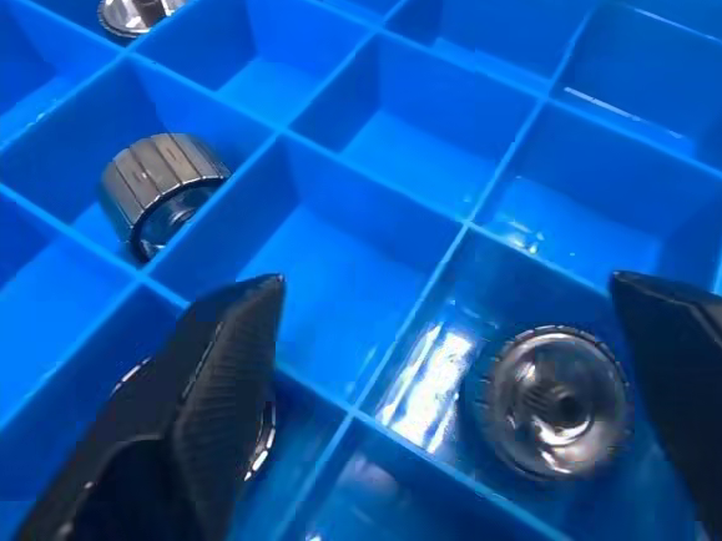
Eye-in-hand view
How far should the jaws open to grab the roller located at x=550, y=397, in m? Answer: 0.032m
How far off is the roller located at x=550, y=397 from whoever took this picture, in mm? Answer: 104mm
